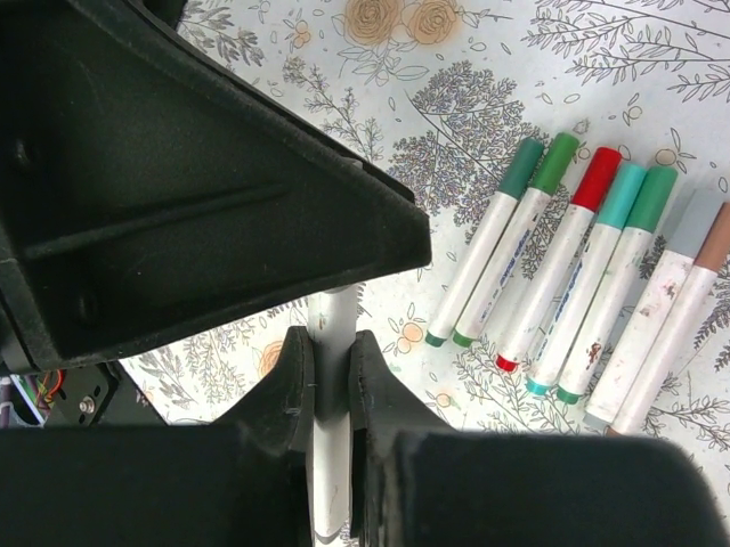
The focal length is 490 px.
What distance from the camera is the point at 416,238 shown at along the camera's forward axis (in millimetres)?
109

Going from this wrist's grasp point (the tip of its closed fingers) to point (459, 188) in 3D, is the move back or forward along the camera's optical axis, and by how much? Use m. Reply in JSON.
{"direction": "forward", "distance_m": 0.135}

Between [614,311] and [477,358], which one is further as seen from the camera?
[477,358]

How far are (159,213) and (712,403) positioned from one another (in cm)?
25.7

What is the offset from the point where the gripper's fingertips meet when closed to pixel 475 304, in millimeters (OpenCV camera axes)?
(68, -3, 121)

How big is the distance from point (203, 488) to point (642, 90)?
0.28 meters

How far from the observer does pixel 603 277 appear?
0.25 meters

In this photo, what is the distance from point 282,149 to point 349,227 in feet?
0.07

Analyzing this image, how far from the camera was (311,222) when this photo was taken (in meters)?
0.10

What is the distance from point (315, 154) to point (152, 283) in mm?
42

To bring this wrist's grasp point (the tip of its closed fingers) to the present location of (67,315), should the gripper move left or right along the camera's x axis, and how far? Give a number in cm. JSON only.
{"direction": "left", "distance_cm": 4.6}

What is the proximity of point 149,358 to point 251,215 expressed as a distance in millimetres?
341

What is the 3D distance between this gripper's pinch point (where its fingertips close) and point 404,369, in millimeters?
158

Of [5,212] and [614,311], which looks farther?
[614,311]

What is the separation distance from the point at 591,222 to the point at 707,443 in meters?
0.12

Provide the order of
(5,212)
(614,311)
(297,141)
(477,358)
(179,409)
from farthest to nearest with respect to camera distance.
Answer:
(179,409) > (477,358) > (614,311) > (297,141) > (5,212)

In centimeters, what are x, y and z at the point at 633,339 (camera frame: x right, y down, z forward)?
(12.6, 3.1, 23.8)

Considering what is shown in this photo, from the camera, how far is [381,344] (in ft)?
1.00

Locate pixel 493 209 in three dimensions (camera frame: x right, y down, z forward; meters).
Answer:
(0.068, -0.034, 0.267)

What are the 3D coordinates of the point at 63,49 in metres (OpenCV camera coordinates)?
(-0.051, -0.038, 0.079)

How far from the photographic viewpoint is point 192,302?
0.329 ft

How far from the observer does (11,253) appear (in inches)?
3.00

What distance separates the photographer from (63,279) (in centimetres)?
8.7

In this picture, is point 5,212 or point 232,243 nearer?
point 5,212

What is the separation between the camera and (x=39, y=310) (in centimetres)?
8.1

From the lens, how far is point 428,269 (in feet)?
0.96

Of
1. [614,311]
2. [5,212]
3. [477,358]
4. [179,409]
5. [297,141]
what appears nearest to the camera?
[5,212]
